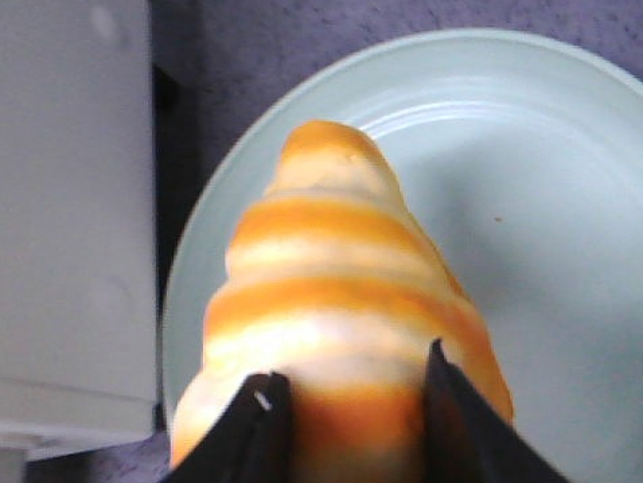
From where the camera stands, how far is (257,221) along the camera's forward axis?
14.2cm

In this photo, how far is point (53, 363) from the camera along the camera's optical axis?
8.05 inches

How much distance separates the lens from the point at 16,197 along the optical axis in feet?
0.685

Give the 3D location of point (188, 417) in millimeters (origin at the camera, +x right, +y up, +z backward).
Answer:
(-24, -32, -122)

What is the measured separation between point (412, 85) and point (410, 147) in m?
0.023

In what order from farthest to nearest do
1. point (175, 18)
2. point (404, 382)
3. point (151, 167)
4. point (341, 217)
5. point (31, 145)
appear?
1. point (175, 18)
2. point (151, 167)
3. point (31, 145)
4. point (341, 217)
5. point (404, 382)

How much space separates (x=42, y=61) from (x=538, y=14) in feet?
0.599

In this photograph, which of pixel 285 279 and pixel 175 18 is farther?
pixel 175 18

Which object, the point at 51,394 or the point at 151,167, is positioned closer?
the point at 51,394

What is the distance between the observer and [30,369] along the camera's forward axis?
0.197m

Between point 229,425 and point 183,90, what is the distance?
26.5cm

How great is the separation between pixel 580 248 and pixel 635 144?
0.119ft

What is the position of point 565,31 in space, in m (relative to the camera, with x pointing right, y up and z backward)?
(0.091, 0.078, -0.245)

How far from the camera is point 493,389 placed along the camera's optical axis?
125 mm

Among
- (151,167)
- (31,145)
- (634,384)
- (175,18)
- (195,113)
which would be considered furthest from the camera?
(175,18)

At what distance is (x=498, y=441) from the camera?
0.086 meters

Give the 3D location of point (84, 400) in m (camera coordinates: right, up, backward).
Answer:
(-0.075, -0.050, -0.213)

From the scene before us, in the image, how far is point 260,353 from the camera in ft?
0.387

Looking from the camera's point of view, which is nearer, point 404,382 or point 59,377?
point 404,382

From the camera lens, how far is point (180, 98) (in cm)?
33.1

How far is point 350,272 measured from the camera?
126mm

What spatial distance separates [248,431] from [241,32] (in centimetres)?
27.0

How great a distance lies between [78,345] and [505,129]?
16.1cm
